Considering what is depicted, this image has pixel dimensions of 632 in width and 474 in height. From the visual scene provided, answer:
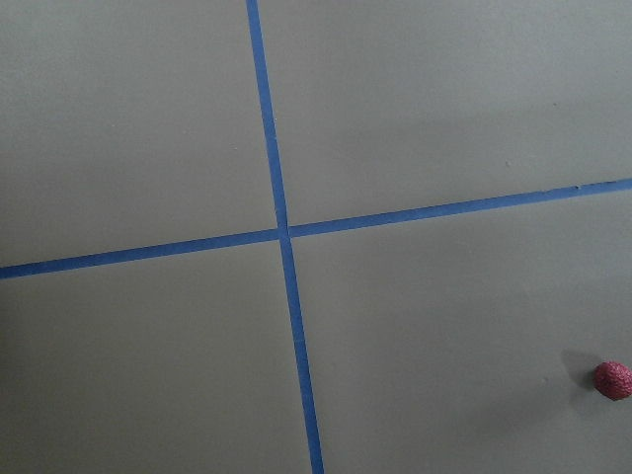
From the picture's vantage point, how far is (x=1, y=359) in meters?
0.378

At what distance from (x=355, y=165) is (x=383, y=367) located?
176 mm

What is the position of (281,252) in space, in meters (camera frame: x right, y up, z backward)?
(-0.030, -0.011, -0.394)

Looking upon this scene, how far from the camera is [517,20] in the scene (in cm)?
41.9

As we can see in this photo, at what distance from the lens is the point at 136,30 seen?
1.317ft

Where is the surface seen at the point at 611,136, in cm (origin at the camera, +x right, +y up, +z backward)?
(26.8, 9.3, -41.5)

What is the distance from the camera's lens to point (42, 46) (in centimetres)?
39.7

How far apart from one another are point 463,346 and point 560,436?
115 mm

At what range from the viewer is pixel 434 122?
0.408m

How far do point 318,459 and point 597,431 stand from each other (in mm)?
243

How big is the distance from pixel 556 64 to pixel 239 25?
0.289 metres

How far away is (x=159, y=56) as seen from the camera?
40.1 cm

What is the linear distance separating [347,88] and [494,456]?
1.126 ft

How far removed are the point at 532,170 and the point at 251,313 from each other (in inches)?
10.96

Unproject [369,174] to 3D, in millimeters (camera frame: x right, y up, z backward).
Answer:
(47, 57, -403)

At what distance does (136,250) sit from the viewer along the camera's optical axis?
1.276ft

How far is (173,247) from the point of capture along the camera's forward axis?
39.0 cm

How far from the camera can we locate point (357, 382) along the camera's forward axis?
39.0 centimetres
